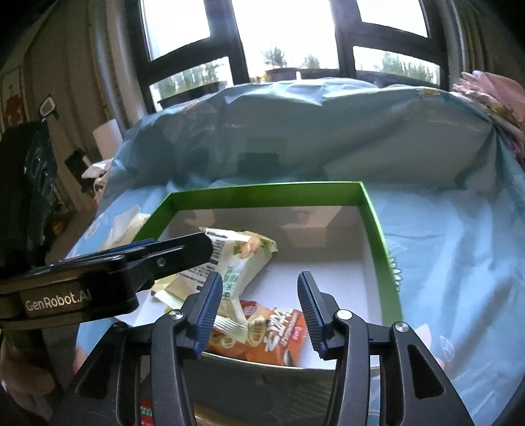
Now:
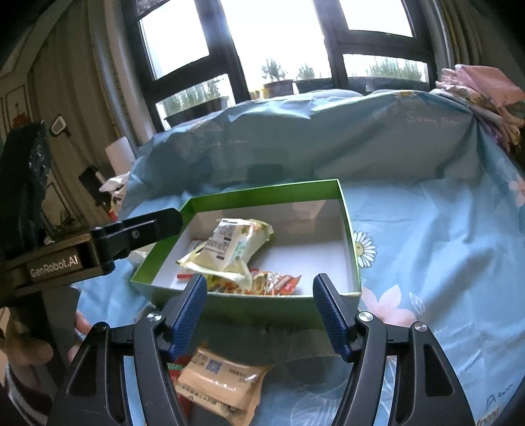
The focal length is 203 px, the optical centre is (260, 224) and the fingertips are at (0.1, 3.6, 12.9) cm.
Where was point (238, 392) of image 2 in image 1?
out of view
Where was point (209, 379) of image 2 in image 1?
out of view
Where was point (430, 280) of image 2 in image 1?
[460, 319]
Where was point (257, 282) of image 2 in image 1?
[254, 329]
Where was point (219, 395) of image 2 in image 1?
out of view
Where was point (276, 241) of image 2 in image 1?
[276, 255]
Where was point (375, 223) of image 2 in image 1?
[398, 239]
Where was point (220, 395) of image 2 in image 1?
out of view
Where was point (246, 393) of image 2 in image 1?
out of view
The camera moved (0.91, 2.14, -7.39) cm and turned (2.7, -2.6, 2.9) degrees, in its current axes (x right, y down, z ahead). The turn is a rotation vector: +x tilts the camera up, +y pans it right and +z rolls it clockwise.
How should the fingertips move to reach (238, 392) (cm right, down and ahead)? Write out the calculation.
In image 1: out of view, so can't triangulate
Estimated depth ≈ 12.7 cm
Right of the camera ≈ -1.9 cm
Down from the camera ≈ 14.4 cm
From the fingertips = (right, down, depth) − fingertips = (-1.9, 14.4, 12.7) − (0.1, 3.6, 12.9) = (-2.0, 10.8, -0.2) cm
Between the fingers? no
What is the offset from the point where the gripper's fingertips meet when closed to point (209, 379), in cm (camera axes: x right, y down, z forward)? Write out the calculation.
In image 1: out of view, so can't triangulate
Estimated depth ≈ 14.1 cm
Right of the camera ≈ -4.6 cm
Down from the camera ≈ 14.2 cm
From the fingertips = (right, down, depth) − fingertips = (-4.6, 14.2, 14.1) − (0.1, 3.6, 12.9) = (-4.7, 10.6, 1.2) cm
Between the fingers? no
